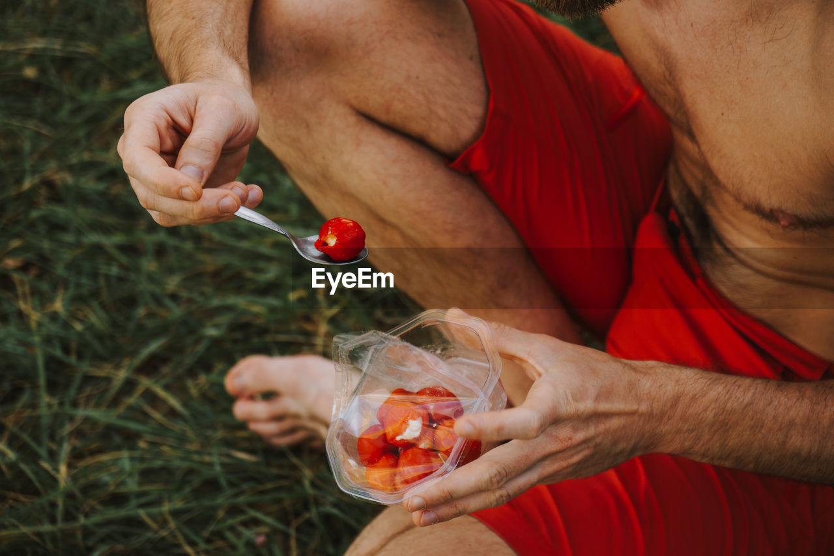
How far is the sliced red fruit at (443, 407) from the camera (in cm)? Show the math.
Edges: (419, 406), (462, 407)
Real size parallel to the image plane ≈ 2.5 cm
Apparent size = √((462 - 419)² + (407 - 406)²) = 43 px
Focal length ≈ 1520 px
Depth = focal length × real size / apparent size = 1520 × 2.5 / 43 = 88.4 cm
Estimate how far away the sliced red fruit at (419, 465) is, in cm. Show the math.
Edges: (395, 483), (442, 459)
Real size parallel to the image plane ≈ 3.1 cm
Apparent size = √((442 - 395)² + (483 - 459)²) = 53 px
Depth = focal length × real size / apparent size = 1520 × 3.1 / 53 = 88.9 cm
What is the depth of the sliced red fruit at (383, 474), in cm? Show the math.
Edges: (388, 452), (388, 492)
Real size parallel to the image plane ≈ 2.3 cm
Apparent size = 492 - 452 = 40 px
Depth = focal length × real size / apparent size = 1520 × 2.3 / 40 = 87.4 cm
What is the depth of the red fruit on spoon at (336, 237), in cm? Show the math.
Edges: (314, 242), (365, 242)
Real size parallel to the image plane ≈ 3.2 cm
Apparent size = 365 - 314 = 51 px
Depth = focal length × real size / apparent size = 1520 × 3.2 / 51 = 95.4 cm
